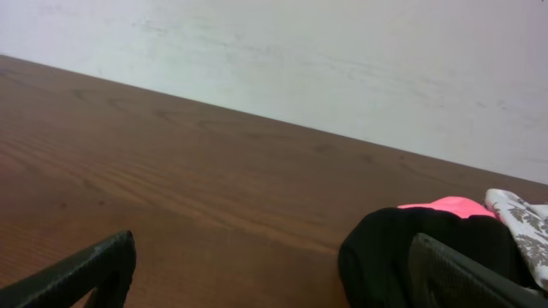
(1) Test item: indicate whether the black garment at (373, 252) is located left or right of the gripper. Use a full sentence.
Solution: To bring the tool in line with the black garment at (373, 252), nudge it right.
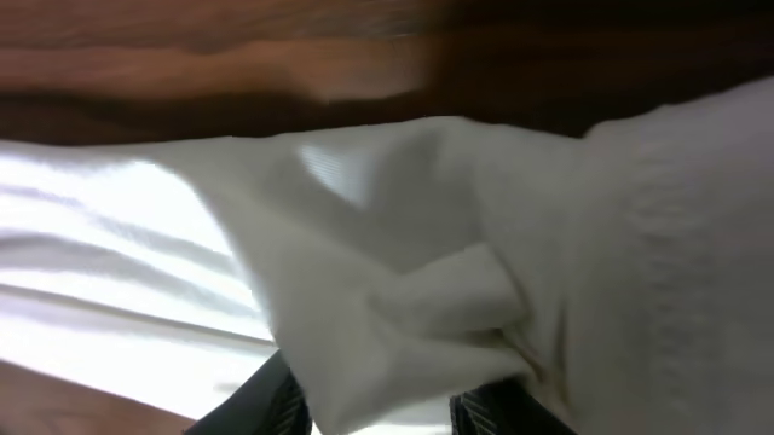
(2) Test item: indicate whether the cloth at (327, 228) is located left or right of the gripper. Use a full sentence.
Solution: To bring the tool in line with the cloth at (327, 228), nudge it left.
